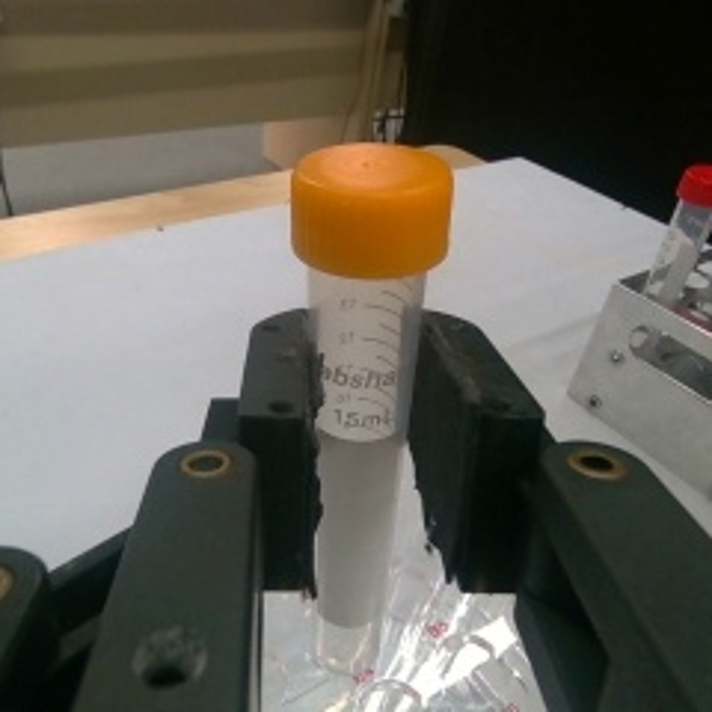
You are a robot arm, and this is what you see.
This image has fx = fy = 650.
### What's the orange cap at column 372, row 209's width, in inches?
0.7 inches

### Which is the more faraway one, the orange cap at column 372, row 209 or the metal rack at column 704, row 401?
I'd go with the metal rack.

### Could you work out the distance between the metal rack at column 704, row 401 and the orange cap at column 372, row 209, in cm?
I get 28.9 centimeters.

